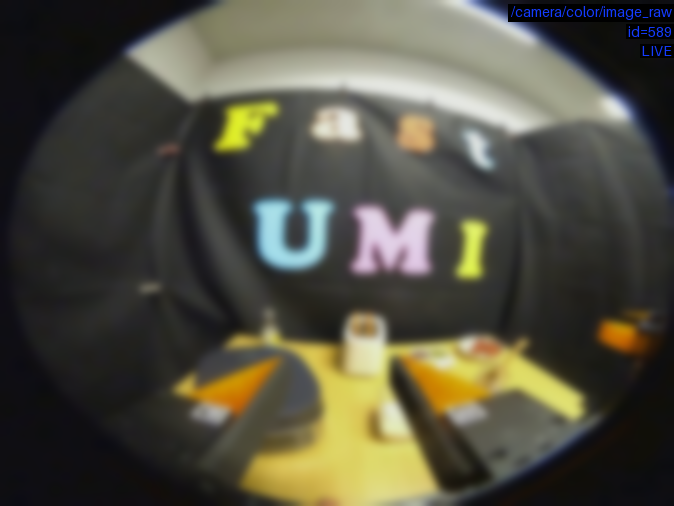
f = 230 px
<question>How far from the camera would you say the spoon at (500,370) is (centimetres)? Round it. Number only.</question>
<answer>38</answer>
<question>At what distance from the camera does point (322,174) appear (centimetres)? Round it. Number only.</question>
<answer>92</answer>
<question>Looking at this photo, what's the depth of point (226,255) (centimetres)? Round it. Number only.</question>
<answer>87</answer>
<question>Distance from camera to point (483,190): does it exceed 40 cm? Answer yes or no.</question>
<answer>yes</answer>
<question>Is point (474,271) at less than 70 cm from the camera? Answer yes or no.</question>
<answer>no</answer>
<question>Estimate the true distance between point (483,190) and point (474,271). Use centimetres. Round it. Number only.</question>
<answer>46</answer>
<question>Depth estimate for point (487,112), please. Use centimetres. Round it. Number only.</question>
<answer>85</answer>
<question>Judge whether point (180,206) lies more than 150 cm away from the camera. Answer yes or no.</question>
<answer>no</answer>
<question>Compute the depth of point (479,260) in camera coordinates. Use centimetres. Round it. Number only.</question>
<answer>90</answer>
